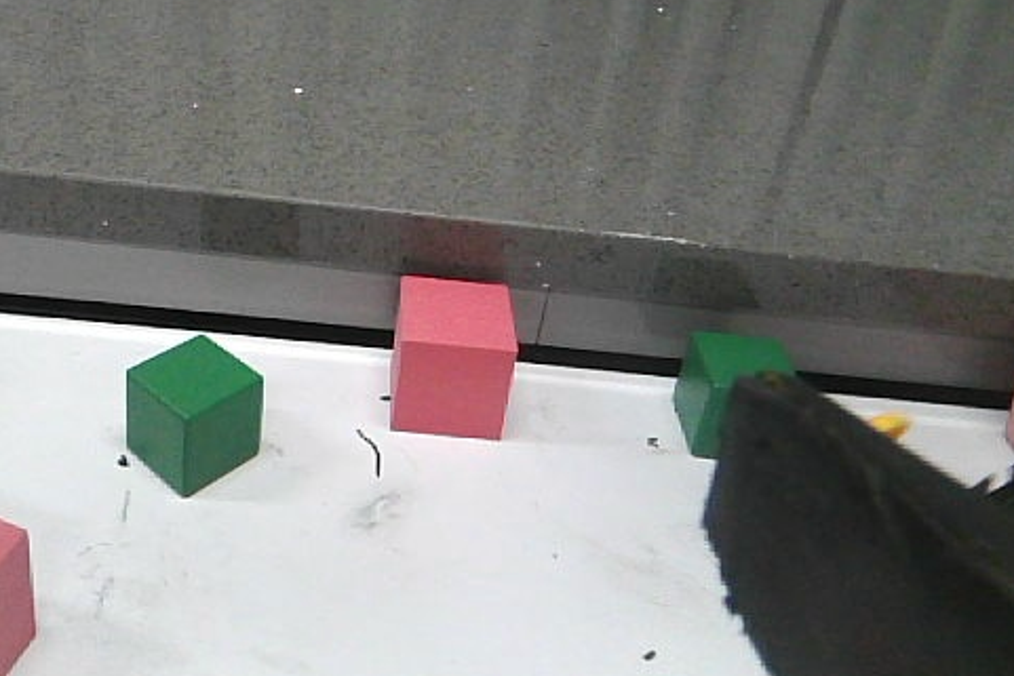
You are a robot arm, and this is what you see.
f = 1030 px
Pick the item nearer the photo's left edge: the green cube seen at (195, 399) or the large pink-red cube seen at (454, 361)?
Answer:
The green cube.
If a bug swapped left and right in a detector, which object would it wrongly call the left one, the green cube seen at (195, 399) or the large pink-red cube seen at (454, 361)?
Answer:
The large pink-red cube.
